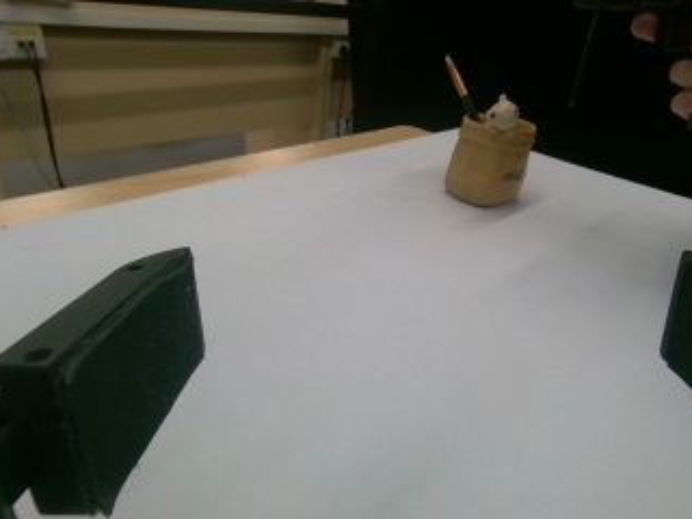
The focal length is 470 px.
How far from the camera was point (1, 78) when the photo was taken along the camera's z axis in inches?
50.60

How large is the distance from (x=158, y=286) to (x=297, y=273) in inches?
10.00

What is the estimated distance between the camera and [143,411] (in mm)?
76

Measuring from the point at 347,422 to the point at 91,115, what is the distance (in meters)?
1.537

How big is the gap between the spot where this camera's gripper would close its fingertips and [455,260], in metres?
0.265

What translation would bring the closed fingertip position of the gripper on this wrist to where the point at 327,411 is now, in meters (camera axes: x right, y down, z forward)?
(-0.027, 0.072, 0.118)

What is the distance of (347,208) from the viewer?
434 millimetres

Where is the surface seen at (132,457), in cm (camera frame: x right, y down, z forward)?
(-3.2, 3.0, 7.2)

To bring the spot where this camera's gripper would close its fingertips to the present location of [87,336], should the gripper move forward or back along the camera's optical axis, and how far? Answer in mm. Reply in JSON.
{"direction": "back", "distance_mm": 45}

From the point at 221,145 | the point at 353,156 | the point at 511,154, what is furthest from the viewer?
the point at 221,145

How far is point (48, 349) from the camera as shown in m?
0.061

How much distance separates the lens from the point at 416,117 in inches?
53.29

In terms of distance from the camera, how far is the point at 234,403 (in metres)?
0.230

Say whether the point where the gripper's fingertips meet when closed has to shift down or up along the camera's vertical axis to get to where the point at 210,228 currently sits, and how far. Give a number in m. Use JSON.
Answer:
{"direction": "up", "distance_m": 0.027}

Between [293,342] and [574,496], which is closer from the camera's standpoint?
[574,496]

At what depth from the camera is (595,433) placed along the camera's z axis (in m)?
0.225

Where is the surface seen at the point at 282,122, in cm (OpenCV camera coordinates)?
(-25.5, -55.9, 193.5)

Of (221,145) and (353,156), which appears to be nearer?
(353,156)

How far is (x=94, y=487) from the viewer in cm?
6.4

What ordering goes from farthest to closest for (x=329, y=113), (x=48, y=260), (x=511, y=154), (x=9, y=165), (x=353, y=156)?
(x=329, y=113), (x=9, y=165), (x=353, y=156), (x=511, y=154), (x=48, y=260)

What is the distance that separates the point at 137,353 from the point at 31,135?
160.0 centimetres

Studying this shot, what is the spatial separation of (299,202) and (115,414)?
378mm

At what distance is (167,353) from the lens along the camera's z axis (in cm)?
8.2

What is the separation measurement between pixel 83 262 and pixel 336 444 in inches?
8.63

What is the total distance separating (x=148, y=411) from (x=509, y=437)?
191 mm

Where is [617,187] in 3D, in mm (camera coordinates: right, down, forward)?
(332, -89, 547)

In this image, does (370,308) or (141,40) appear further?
(141,40)
